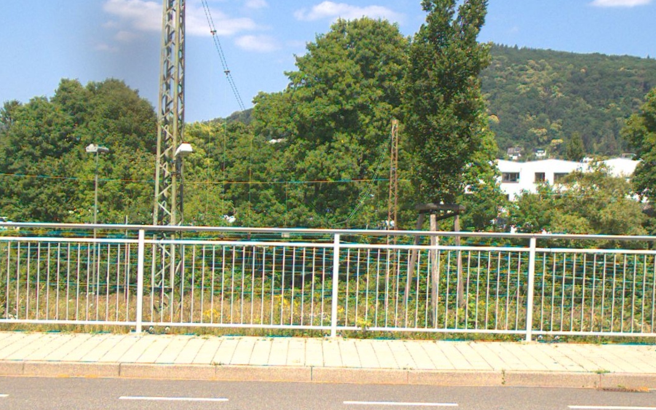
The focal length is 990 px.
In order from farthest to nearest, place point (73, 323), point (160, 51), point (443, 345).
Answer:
1. point (160, 51)
2. point (73, 323)
3. point (443, 345)

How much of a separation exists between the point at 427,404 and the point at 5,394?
351 centimetres

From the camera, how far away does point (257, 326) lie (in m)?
12.9

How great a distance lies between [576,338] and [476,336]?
122 cm

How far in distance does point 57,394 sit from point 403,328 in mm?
5604

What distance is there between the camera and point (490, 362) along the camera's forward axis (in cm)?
1030

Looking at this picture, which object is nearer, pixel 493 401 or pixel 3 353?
pixel 493 401

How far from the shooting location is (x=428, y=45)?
45.8 ft

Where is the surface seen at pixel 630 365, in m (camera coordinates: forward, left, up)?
(10.33, -3.16, -1.60)

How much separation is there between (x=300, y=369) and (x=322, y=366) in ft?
0.75

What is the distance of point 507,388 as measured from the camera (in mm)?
9175

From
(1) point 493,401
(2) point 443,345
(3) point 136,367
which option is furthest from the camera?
(2) point 443,345

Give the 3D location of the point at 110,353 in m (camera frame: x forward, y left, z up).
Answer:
(10.37, 2.30, -1.49)

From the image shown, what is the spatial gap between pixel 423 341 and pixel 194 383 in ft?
11.0

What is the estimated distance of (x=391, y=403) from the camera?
325 inches

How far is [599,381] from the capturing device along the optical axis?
9840 mm

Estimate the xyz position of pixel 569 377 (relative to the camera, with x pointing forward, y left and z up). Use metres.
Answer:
(10.11, -2.47, -1.69)

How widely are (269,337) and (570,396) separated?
3.95 meters

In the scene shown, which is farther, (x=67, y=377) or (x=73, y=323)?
(x=73, y=323)

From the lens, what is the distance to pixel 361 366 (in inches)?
404

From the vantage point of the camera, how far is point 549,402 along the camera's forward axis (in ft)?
27.5

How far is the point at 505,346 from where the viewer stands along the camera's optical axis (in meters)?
11.3

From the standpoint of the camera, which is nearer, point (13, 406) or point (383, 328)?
point (13, 406)
